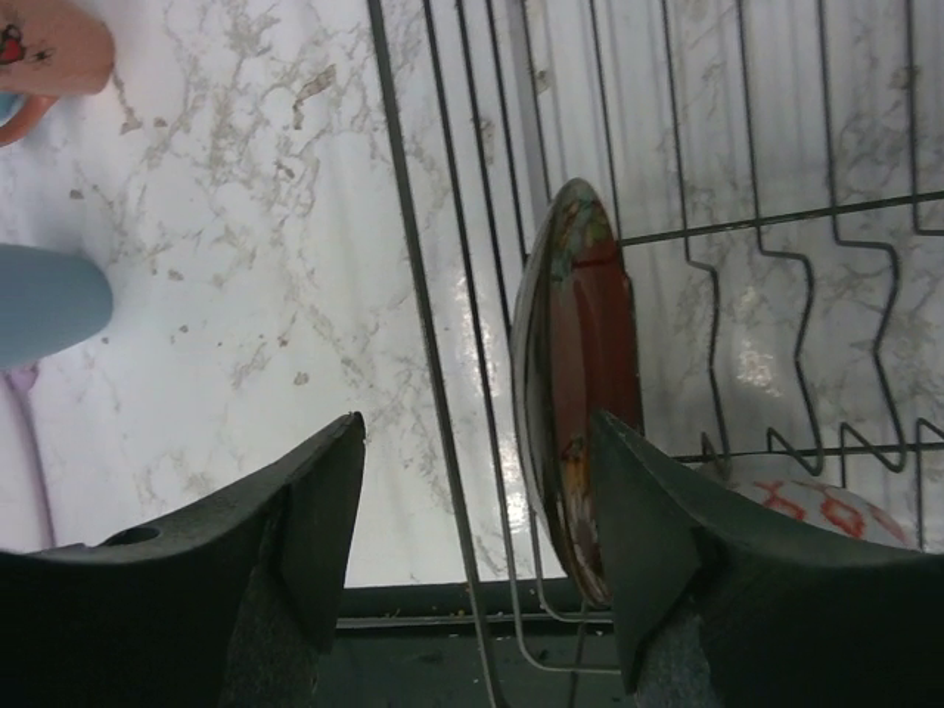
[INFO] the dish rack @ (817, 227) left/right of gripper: right
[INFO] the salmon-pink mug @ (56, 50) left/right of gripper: left
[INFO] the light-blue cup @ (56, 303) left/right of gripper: left
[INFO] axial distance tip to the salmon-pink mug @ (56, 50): 23.4 cm
